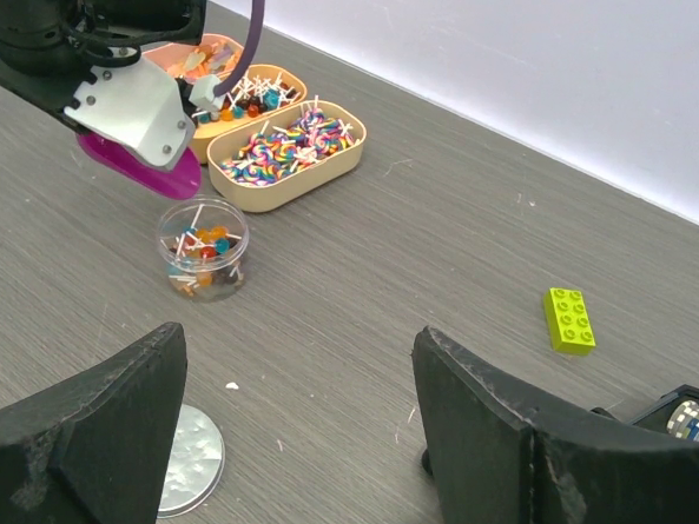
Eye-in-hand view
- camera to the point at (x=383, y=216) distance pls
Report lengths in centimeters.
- 58 centimeters
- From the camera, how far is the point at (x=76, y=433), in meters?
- 0.07 meters
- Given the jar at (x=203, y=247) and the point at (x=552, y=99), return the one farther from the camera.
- The point at (x=552, y=99)
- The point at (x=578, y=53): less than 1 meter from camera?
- Yes
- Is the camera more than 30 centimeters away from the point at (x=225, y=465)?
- Yes
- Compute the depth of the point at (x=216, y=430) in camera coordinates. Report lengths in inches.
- 15 inches
